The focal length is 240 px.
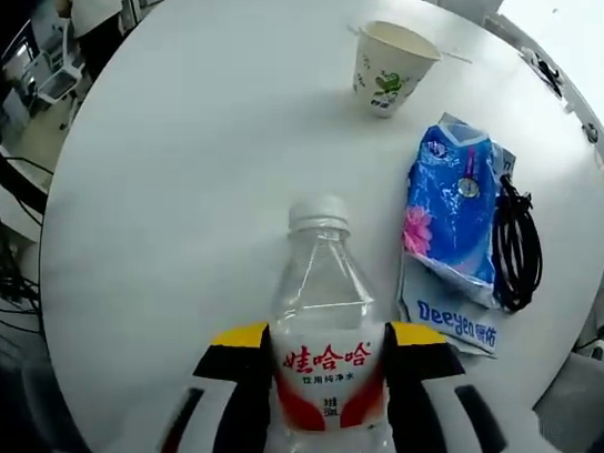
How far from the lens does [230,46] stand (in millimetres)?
233

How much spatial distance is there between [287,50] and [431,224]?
26.2 centimetres

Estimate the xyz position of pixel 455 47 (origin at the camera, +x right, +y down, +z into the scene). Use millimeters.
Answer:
(333, -412, 325)

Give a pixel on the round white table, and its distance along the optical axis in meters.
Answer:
(189,158), 0.170 meters

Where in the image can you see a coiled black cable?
[517,249]

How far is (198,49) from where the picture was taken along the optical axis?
23.0 cm

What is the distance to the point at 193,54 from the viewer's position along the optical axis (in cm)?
22.5

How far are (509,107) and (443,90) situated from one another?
19.6 centimetres

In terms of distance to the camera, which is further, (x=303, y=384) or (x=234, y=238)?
(x=234, y=238)

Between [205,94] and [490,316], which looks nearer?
[490,316]

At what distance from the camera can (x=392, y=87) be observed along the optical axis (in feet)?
0.521

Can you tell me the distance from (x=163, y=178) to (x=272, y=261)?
11.2cm

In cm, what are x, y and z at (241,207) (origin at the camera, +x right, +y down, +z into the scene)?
(-4.2, -1.3, 16.0)

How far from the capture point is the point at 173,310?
0.133 metres

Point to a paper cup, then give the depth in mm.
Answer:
(391, 67), 140 mm

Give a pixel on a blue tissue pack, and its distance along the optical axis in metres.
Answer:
(453, 211), 0.141 metres

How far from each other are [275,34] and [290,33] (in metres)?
0.021

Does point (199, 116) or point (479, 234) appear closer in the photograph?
point (479, 234)

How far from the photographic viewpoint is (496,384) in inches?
4.63

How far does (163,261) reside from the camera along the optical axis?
143mm

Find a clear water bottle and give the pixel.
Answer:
(324, 323)

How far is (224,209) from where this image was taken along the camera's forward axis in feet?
0.519
